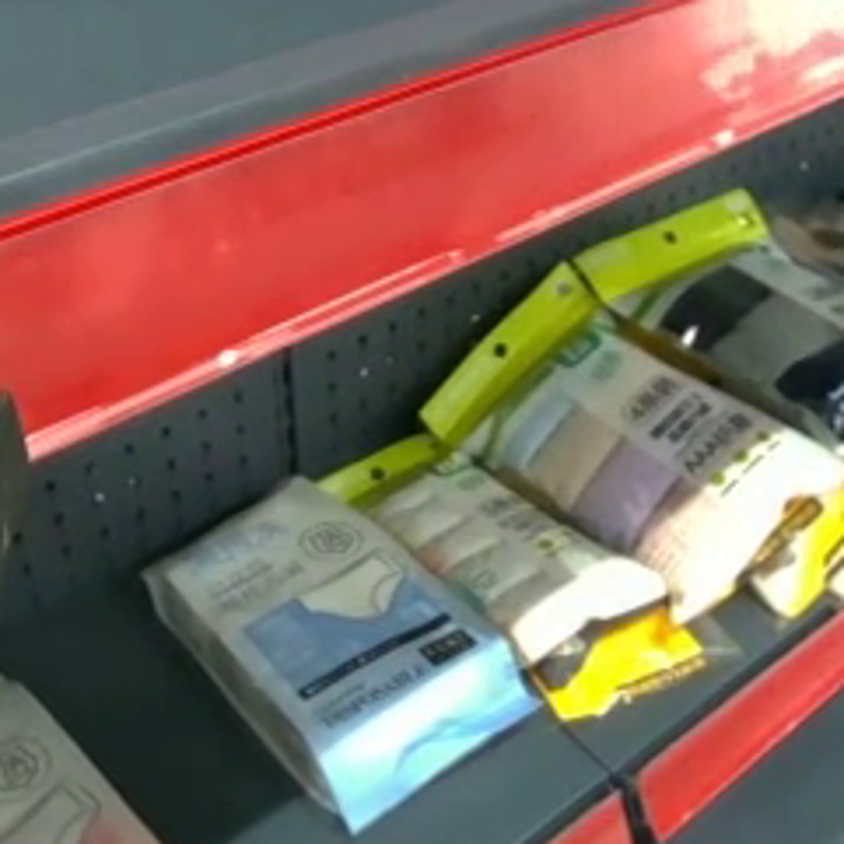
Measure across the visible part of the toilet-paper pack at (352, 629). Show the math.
Real span ≈ 12.8 cm
Edge pixels: (249, 717), (426, 568)
Span in pixels = √((426 − 249)² + (717 − 568)²) = 231 px
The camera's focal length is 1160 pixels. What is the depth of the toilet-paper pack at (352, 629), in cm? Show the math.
Depth = focal length × real span ÷ span in pixels = 1160 × 12.8 ÷ 231 = 64.3 cm
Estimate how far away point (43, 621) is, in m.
0.69
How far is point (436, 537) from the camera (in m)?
0.69
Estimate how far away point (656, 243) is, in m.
0.80
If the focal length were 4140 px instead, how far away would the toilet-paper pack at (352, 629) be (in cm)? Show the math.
Depth = focal length × real span ÷ span in pixels = 4140 × 12.8 ÷ 231 = 229.4 cm
